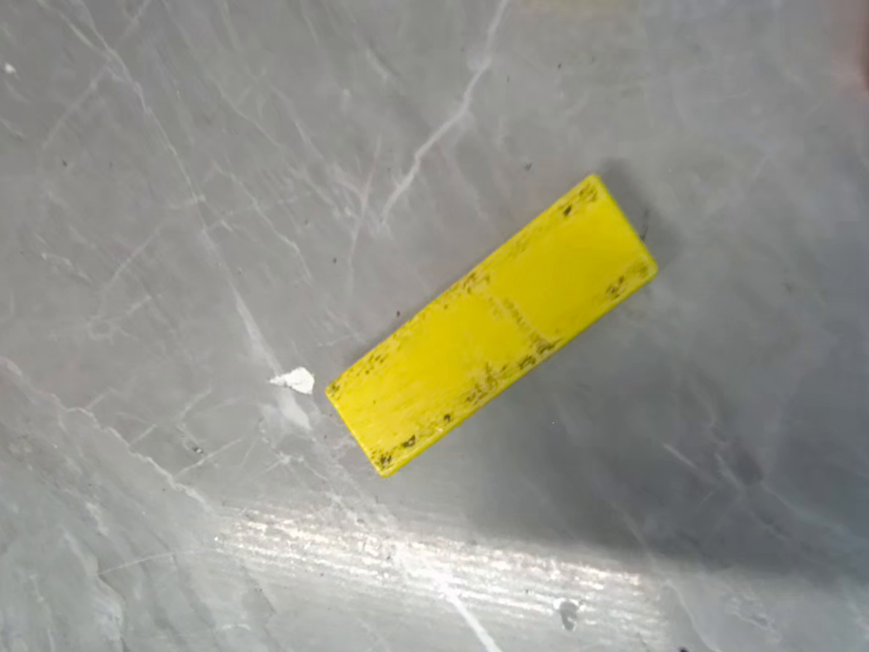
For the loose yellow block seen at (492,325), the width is 29 mm.
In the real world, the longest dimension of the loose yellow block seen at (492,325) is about 90 mm.
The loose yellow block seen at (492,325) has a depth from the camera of 147 mm.
